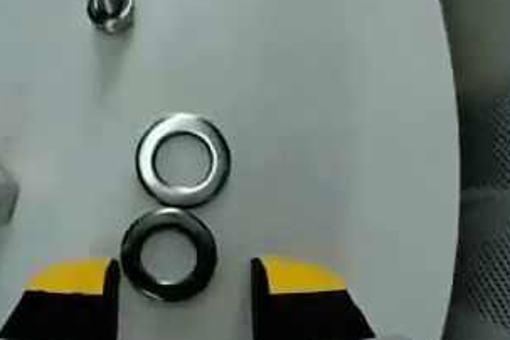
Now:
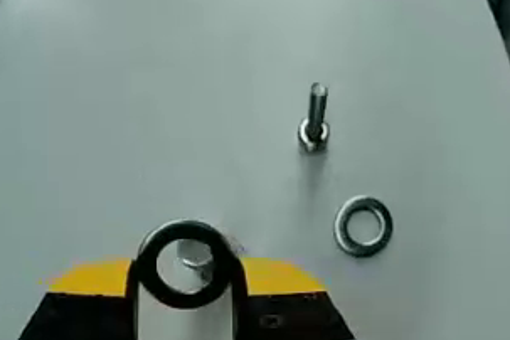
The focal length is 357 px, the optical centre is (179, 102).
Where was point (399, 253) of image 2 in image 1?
[244, 201]
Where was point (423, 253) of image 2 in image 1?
[284, 204]
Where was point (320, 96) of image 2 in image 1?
out of view
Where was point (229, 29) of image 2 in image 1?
out of view
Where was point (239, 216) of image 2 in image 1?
[7, 132]
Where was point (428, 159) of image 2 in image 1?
[298, 61]
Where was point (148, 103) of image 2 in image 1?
out of view
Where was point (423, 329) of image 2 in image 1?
hidden
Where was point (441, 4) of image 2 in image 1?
out of view
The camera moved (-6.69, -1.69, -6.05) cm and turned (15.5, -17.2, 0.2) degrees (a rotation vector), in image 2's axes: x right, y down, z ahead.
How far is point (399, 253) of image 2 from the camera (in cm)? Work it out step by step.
Match in image 1: (244, 201)
Lens distortion: too large to triangulate
Estimated depth ≈ 16.6 cm
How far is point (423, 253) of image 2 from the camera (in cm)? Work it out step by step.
Match in image 1: (284, 204)
Lens distortion: too large to triangulate
Estimated depth ≈ 16.0 cm
